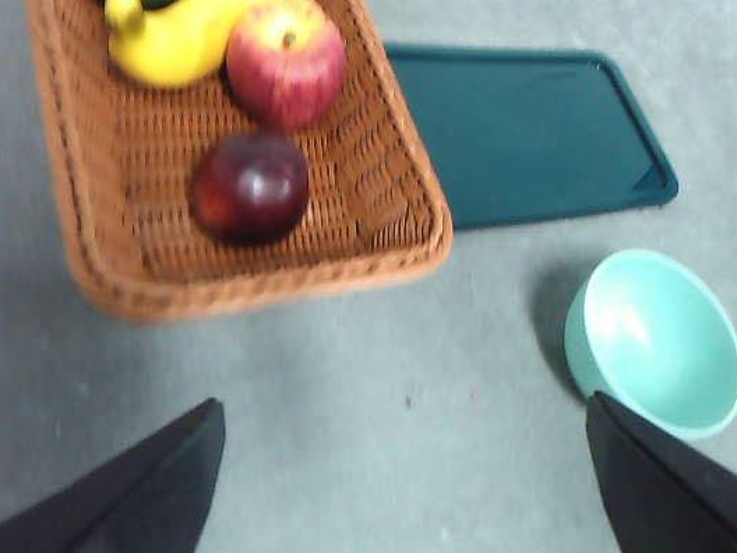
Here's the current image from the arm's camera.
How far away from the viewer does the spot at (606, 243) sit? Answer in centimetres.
49 cm

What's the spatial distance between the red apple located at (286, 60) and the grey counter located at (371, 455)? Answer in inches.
9 in

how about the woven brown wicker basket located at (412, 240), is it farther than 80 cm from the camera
nope

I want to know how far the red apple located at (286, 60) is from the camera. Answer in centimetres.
36 cm

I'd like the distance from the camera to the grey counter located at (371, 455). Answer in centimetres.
35 cm

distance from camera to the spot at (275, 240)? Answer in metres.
0.36 m

